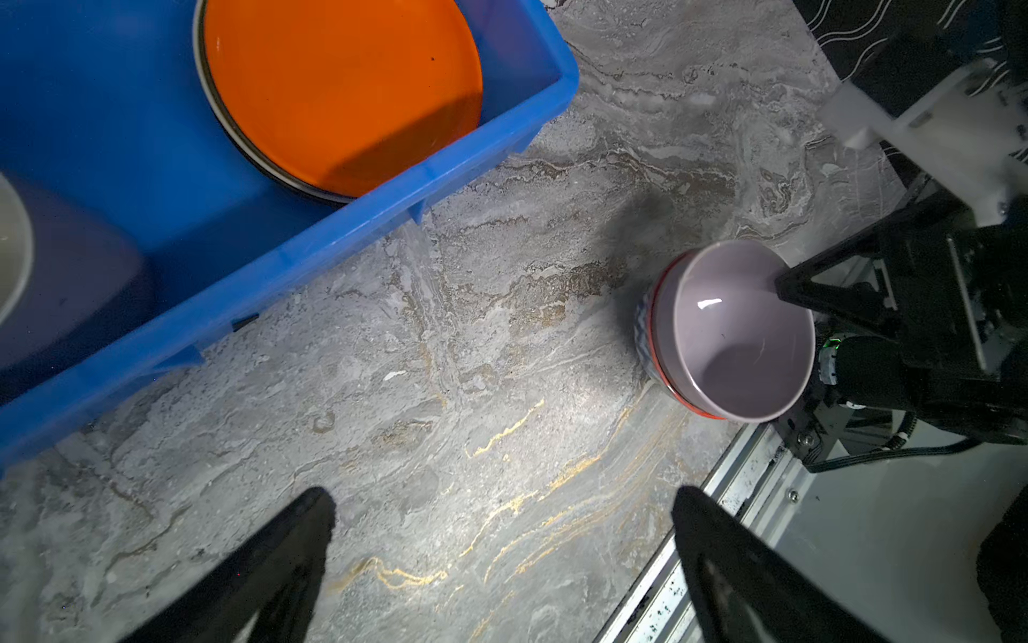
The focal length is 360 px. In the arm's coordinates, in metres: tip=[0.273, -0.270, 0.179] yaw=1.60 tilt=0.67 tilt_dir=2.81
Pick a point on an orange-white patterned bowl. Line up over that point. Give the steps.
Orange-white patterned bowl: at (645, 329)
Going straight down, the gripper lands at: (438, 417)
Offset right in the image ≈ 0.141 m
Offset up in the image ≈ 0.058 m
Image right, in the arm's axes = (cos(yaw), sin(yaw)) = (cos(1.60), sin(1.60)) = (-0.029, 1.000)
Image up, in the arm's axes = (-sin(yaw), cos(yaw)) = (-1.000, -0.029)
Move = offset right × image right + offset up × image up = 0.141 × (-0.029, 1.000) + 0.058 × (-1.000, -0.029) = (-0.062, 0.139) m
Goal = tip + move = (0.273, -0.270) + (-0.062, 0.139) = (0.211, -0.131) m
Length of the move = √((-0.062)² + 0.139²) = 0.152 m
Lined up to begin with (within 0.02 m)? 0.152 ≥ 0.02, so no
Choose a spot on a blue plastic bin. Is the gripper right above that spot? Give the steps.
Blue plastic bin: at (389, 205)
Going straight down, the gripper lands at: (438, 417)
Offset right in the image ≈ -0.034 m
Offset up in the image ≈ 0.103 m
Image right, in the arm's axes = (cos(yaw), sin(yaw)) = (cos(1.60), sin(1.60)) = (-0.029, 1.000)
Image up, in the arm's axes = (-sin(yaw), cos(yaw)) = (-1.000, -0.029)
Move = offset right × image right + offset up × image up = -0.034 × (-0.029, 1.000) + 0.103 × (-1.000, -0.029) = (-0.102, -0.037) m
Goal = tip + move = (0.273, -0.270) + (-0.102, -0.037) = (0.171, -0.307) m
Length of the move = √((-0.102)² + (-0.037)²) = 0.109 m
Lined up (within 0.02 m)? 0.109 ≥ 0.02, so no
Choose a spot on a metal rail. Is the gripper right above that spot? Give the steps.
Metal rail: at (672, 596)
Going straight down, the gripper lands at: (438, 417)
Offset right in the image ≈ 0.192 m
Offset up in the image ≈ -0.141 m
Image right, in the arm's axes = (cos(yaw), sin(yaw)) = (cos(1.60), sin(1.60)) = (-0.029, 1.000)
Image up, in the arm's axes = (-sin(yaw), cos(yaw)) = (-1.000, -0.029)
Move = offset right × image right + offset up × image up = 0.192 × (-0.029, 1.000) + (-0.141) × (-1.000, -0.029) = (0.135, 0.196) m
Goal = tip + move = (0.273, -0.270) + (0.135, 0.196) = (0.408, -0.074) m
Length of the move = √(0.135² + 0.196²) = 0.238 m
Lined up (within 0.02 m)? 0.238 ≥ 0.02, so no
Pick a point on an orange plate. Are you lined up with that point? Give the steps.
Orange plate: at (344, 83)
Going straight down, the gripper lands at: (438, 417)
Offset right in the image ≈ -0.067 m
Offset up in the image ≈ 0.200 m
Image right, in the arm's axes = (cos(yaw), sin(yaw)) = (cos(1.60), sin(1.60)) = (-0.029, 1.000)
Image up, in the arm's axes = (-sin(yaw), cos(yaw)) = (-1.000, -0.029)
Move = offset right × image right + offset up × image up = -0.067 × (-0.029, 1.000) + 0.200 × (-1.000, -0.029) = (-0.198, -0.073) m
Goal = tip + move = (0.273, -0.270) + (-0.198, -0.073) = (0.075, -0.343) m
Length of the move = √((-0.198)² + (-0.073)²) = 0.211 m
Lined up (within 0.02 m)? 0.211 ≥ 0.02, so no
